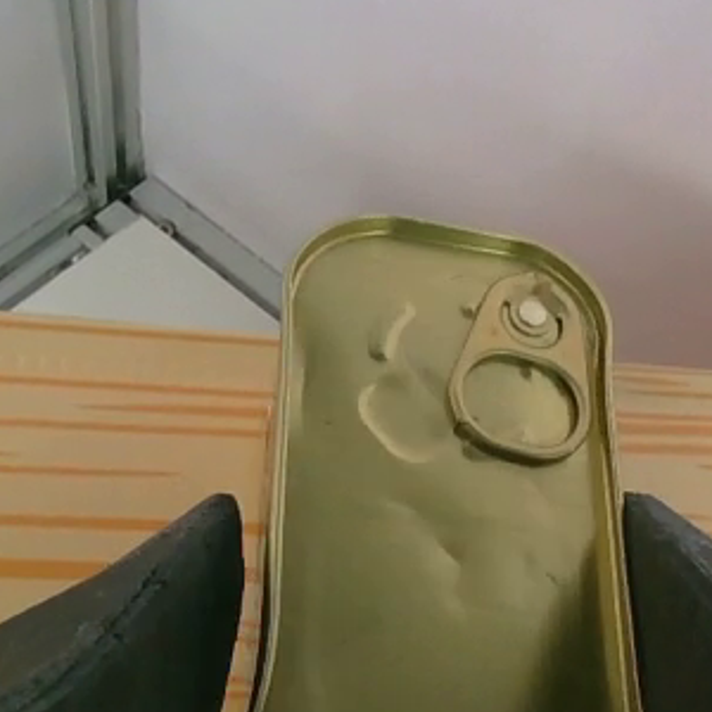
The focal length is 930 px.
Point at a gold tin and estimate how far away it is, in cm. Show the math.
Pixel: (442, 549)
Endpoints: (264, 556), (623, 556)
Span in the image = 623 - 264 = 359 px
Physical span ≈ 5.4 cm
Distance = focal length × physical span / span in the image = 930 × 5.4 / 359 = 14.0 cm
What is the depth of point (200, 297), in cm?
56.5
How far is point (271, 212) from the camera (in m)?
0.557
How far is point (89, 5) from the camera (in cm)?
48.8
